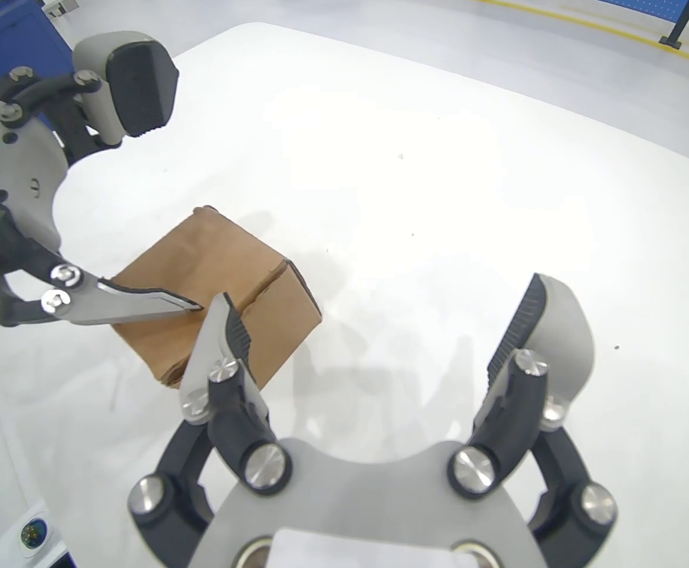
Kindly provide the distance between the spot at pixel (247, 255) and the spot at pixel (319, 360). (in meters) It comes to 0.095 meters.
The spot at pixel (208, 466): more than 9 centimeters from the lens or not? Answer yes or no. yes
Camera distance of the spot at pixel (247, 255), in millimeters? Roughly 150 millimeters.
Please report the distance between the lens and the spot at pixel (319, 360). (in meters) Around 0.205 meters.
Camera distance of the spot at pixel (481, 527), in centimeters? Maybe 4.9 centimeters.
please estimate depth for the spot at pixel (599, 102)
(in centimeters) 128.4 centimeters from the camera.
